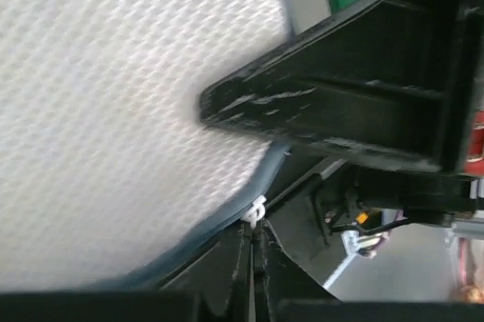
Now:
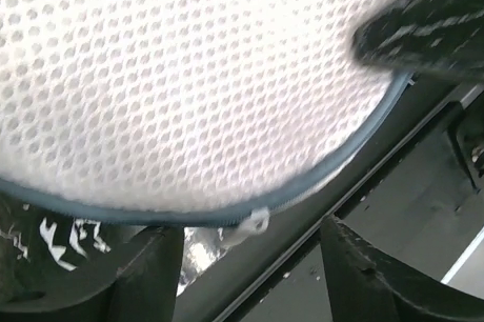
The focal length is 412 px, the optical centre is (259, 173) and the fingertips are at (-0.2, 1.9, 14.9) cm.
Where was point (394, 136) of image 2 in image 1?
[270, 193]
